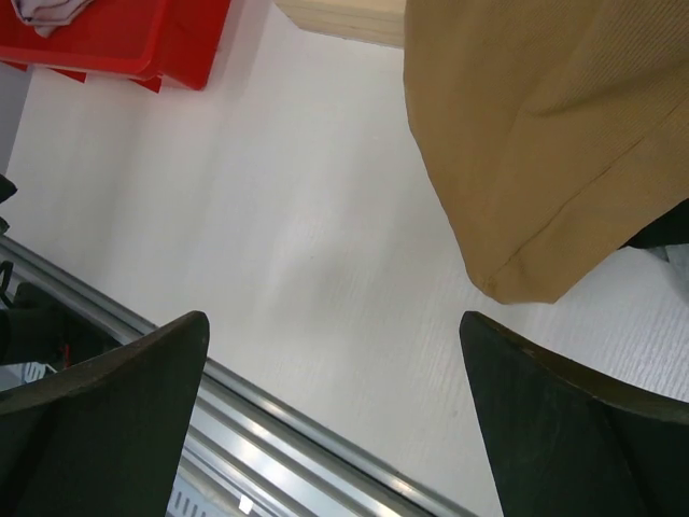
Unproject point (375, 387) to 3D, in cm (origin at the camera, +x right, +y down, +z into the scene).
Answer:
(2.4, 9.8, 32.9)

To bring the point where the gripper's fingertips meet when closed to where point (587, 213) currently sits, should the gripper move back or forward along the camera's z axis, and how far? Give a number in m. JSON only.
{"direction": "forward", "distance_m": 0.065}

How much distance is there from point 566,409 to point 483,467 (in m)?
0.242

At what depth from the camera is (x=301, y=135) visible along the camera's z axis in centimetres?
38.0

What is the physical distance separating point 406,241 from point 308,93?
0.168m

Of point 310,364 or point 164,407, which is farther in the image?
point 310,364

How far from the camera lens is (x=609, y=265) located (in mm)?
264

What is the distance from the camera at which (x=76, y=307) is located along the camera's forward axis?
50.1 cm

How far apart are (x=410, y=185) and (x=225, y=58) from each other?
251 mm

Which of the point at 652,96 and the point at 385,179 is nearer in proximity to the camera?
the point at 652,96

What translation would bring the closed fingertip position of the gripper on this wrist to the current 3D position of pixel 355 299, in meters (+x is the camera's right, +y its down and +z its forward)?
(0.013, 0.010, 0.193)

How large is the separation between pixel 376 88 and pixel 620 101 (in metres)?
0.207

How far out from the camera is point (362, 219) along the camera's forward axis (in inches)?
13.62

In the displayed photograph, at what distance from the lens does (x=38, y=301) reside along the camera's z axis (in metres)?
0.532

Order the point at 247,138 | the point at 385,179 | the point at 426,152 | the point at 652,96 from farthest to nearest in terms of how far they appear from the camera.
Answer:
the point at 247,138, the point at 385,179, the point at 426,152, the point at 652,96

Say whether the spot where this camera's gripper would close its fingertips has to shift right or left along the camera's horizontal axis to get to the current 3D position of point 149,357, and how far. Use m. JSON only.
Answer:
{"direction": "left", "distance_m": 0.044}

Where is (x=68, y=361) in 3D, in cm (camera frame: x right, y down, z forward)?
(-32.5, 11.7, 49.1)

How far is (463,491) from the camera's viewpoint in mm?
293

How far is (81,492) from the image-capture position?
0.251 feet

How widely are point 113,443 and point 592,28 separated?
0.746ft

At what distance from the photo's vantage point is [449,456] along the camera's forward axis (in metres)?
0.299

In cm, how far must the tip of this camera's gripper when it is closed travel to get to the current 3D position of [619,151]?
15.4

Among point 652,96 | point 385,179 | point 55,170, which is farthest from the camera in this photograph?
point 55,170

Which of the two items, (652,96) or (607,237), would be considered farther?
(607,237)

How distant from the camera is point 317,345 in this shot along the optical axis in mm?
355

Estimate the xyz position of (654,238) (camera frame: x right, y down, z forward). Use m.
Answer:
(0.166, -0.013, 0.224)
